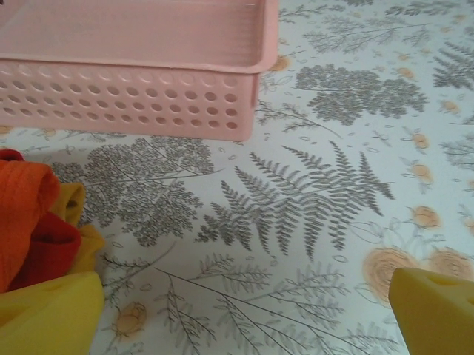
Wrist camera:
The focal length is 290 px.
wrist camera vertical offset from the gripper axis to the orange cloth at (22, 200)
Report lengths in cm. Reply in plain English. Move 1.0 cm up.
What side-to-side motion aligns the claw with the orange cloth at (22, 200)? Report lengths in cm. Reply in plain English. 9.5 cm left, more or less.
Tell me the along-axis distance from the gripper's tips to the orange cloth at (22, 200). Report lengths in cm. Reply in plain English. Something like 3.6 cm.
